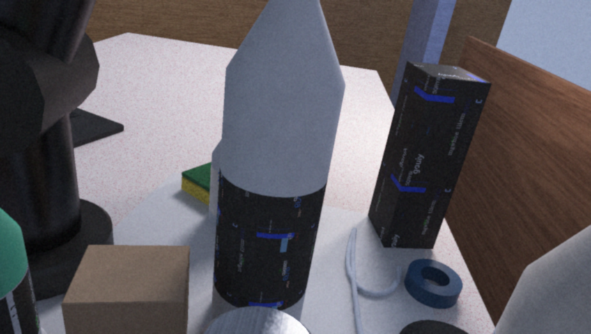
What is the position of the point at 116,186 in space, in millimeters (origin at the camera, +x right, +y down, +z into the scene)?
(-248, 28, 564)

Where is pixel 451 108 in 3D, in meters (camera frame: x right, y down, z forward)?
(0.168, -0.063, 0.440)

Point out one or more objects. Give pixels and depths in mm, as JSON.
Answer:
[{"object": "box", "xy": [129, 291], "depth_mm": 285}]

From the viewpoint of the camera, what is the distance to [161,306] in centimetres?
28.2

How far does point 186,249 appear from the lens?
0.333 m

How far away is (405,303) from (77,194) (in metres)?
0.355

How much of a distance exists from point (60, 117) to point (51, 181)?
0.061 metres

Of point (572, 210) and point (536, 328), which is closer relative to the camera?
point (536, 328)

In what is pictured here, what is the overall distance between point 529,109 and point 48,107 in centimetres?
98.5

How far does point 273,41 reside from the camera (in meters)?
0.261

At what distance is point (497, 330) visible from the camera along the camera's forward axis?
0.207 meters

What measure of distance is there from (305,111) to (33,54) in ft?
0.663

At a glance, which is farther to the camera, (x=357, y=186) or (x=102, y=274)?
(x=357, y=186)

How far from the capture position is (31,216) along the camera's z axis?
1.182 feet

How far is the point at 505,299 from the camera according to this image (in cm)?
93.0

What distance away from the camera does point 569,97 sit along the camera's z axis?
816 mm

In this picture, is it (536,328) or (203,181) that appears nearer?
(536,328)

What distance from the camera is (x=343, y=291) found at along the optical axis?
0.439 m
